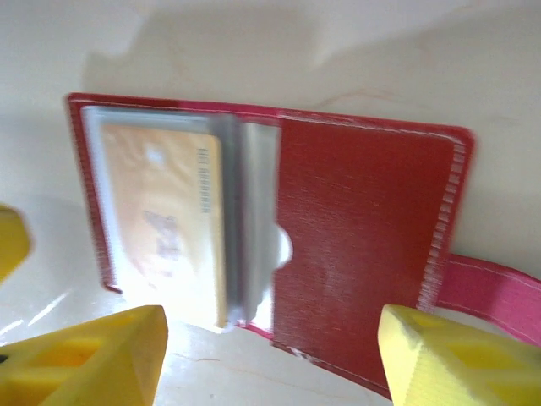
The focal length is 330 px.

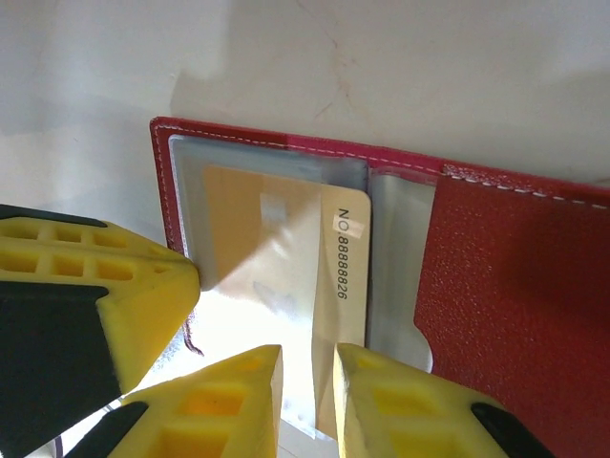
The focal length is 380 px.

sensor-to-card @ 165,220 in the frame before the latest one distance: 13.7 centimetres
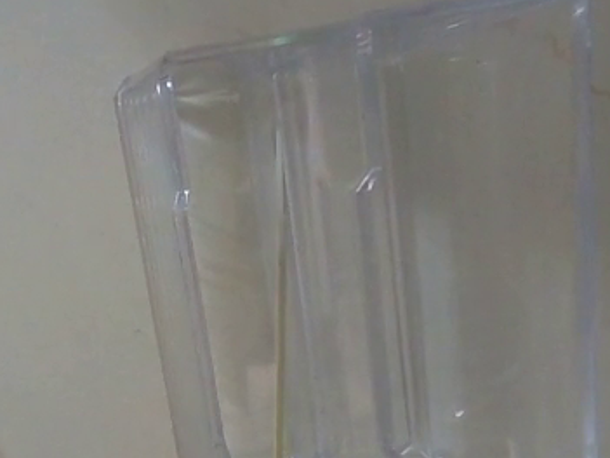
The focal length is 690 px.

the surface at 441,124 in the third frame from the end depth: 9.6 centimetres
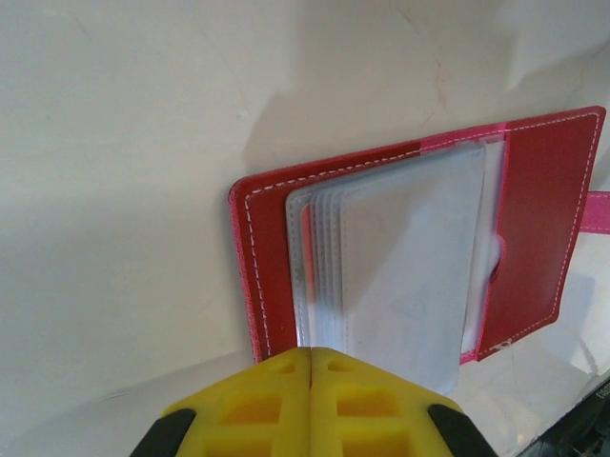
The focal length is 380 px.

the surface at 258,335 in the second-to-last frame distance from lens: 17.2 centimetres
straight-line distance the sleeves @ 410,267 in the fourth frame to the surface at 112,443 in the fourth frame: 8.9 centimetres
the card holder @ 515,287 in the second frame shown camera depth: 7.6 centimetres
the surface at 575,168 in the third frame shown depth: 17.0 centimetres
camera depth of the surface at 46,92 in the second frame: 17.6 centimetres
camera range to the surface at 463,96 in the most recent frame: 11.6 centimetres
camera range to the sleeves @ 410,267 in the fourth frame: 10.9 centimetres
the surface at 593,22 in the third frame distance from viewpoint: 16.6 centimetres
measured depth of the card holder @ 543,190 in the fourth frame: 14.7 centimetres
